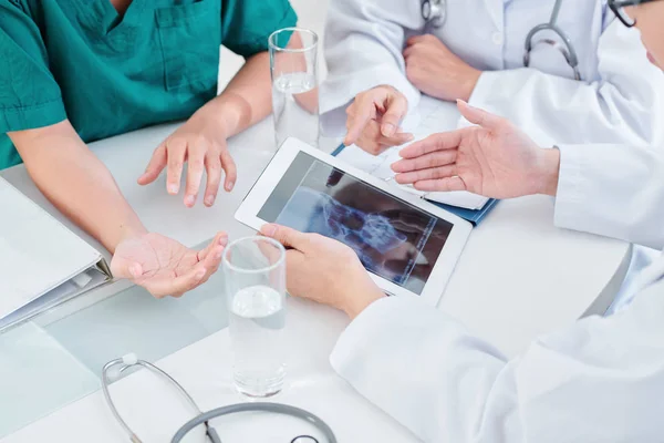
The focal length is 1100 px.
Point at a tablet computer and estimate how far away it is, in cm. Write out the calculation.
Position in the image: (360, 218)
Opposite edges: (262, 174), (455, 265)
Size in the image = sqrt((455 - 262)**2 + (265 - 174)**2) = 213 px
Actual size ~ 23.3 cm
Distance from the camera = focal length * actual size / size in the image = 1100 * 23.3 / 213 = 120.3 cm
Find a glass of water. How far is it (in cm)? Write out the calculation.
Position in the image: (257, 313)
Opposite edges: (253, 237), (260, 397)
Size in the image = sqrt((260 - 253)**2 + (397 - 237)**2) = 160 px
Actual size ~ 15.0 cm
Distance from the camera = focal length * actual size / size in the image = 1100 * 15.0 / 160 = 103.1 cm
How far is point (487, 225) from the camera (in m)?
1.243
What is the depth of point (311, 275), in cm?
111.6
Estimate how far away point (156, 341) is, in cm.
111.3
